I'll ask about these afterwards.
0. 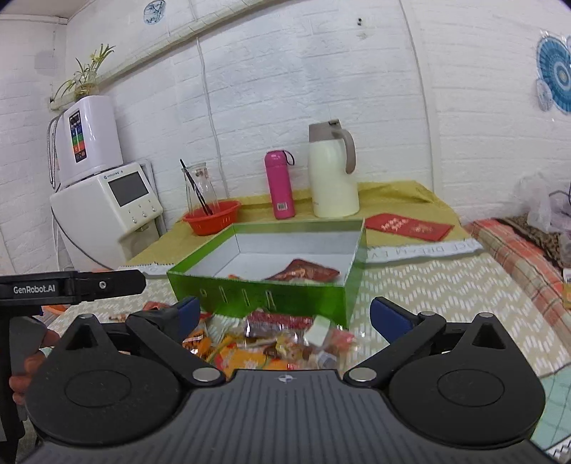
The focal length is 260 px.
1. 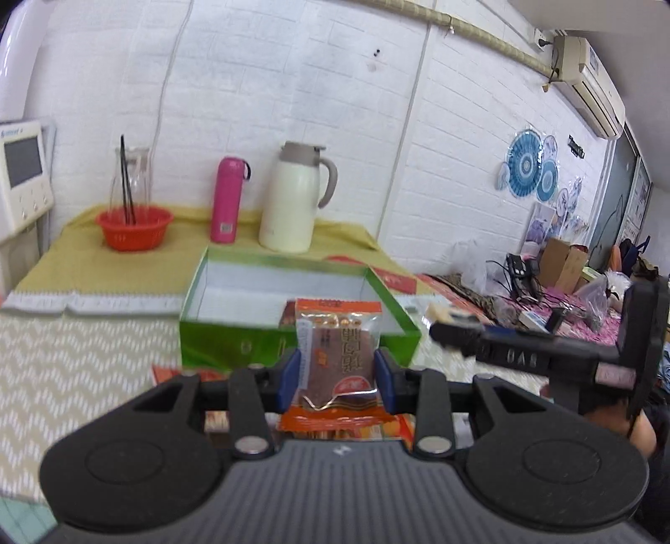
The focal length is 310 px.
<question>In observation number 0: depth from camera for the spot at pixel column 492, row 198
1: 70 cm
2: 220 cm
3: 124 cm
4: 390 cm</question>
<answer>1: 70 cm</answer>
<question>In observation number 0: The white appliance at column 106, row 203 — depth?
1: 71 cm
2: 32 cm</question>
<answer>1: 71 cm</answer>
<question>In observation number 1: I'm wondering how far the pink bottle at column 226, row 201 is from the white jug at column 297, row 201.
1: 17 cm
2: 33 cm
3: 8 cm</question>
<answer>1: 17 cm</answer>
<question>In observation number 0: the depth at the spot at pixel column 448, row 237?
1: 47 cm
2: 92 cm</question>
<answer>1: 47 cm</answer>
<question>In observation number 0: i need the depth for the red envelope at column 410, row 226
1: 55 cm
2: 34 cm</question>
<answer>1: 55 cm</answer>
